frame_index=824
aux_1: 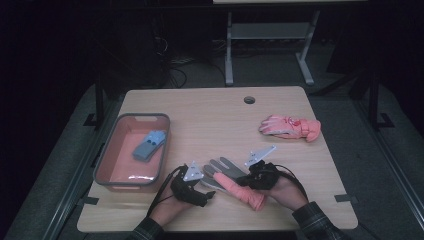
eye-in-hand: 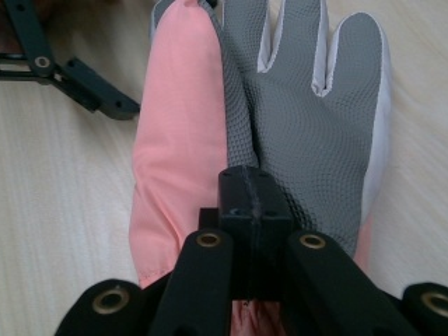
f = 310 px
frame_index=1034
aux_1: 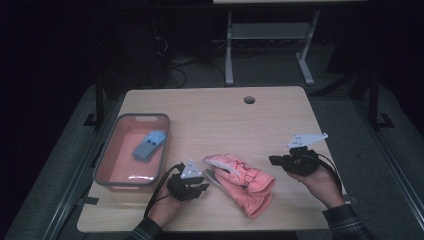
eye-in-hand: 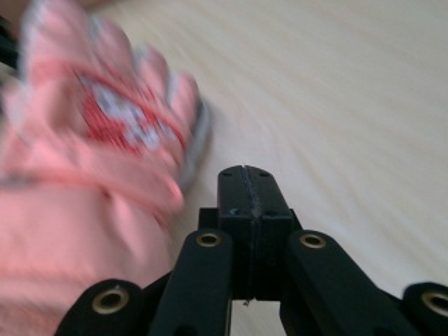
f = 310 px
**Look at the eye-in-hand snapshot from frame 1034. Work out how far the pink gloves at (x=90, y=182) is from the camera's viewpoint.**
12.6 cm

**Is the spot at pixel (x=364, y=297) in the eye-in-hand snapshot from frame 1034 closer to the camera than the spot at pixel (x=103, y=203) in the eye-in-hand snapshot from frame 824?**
yes

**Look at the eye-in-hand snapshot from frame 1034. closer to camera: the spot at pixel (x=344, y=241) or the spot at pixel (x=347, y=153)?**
the spot at pixel (x=344, y=241)

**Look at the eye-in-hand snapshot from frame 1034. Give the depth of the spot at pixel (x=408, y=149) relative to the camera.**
22.2 cm

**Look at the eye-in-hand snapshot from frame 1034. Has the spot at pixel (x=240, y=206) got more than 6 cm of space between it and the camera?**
yes

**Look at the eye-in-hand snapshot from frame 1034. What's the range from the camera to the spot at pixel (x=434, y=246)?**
18.6 cm

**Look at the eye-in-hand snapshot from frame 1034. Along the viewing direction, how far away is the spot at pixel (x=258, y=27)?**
29.9 cm

